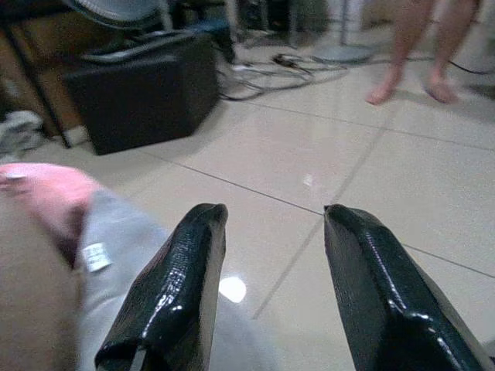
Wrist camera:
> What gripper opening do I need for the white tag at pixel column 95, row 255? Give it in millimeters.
21 mm
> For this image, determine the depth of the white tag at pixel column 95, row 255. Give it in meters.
0.30 m
